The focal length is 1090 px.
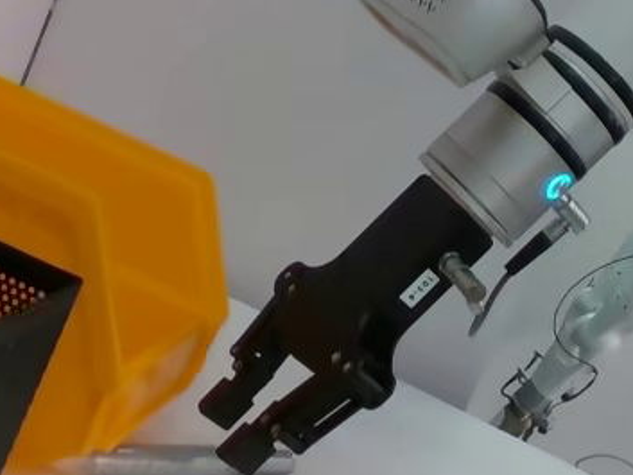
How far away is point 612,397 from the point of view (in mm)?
2290

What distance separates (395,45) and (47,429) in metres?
0.440

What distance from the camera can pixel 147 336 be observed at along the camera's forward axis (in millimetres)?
518

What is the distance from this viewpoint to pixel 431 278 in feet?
1.609

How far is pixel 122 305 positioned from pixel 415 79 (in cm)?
33.5

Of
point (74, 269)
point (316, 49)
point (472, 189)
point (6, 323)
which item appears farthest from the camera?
point (316, 49)

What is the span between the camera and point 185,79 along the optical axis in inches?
31.96

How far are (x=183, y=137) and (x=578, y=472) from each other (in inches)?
14.57

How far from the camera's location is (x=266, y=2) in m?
0.791

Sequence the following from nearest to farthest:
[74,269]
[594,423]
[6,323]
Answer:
[6,323], [74,269], [594,423]

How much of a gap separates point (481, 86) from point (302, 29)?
0.448ft

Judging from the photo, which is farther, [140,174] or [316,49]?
[316,49]

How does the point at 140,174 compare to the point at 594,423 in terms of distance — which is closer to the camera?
the point at 140,174

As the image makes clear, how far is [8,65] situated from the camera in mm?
800

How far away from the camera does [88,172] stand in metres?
0.530

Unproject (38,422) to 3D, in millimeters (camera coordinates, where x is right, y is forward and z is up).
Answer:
(-105, 428, -70)

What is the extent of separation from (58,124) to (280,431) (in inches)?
7.09

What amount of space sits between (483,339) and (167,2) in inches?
13.37

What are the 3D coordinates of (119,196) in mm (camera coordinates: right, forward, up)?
(-93, 529, 20)

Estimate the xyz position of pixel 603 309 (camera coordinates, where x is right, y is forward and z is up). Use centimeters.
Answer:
(49.9, 187.9, -12.6)

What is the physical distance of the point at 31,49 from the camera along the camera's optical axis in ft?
2.689

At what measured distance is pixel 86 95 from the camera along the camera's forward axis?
0.827 meters

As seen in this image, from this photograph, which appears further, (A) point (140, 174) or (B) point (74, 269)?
(A) point (140, 174)
